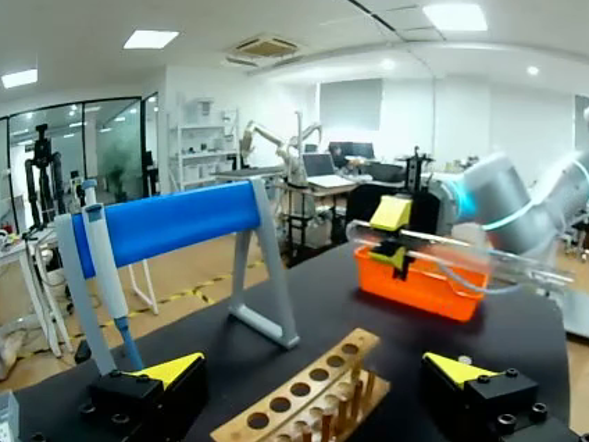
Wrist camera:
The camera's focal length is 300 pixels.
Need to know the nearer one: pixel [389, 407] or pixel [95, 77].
Pixel [389, 407]
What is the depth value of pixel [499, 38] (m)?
2.36 m
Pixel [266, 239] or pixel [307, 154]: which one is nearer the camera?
Pixel [266, 239]
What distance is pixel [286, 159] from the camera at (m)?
2.98 m
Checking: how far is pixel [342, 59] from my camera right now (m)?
4.15 m
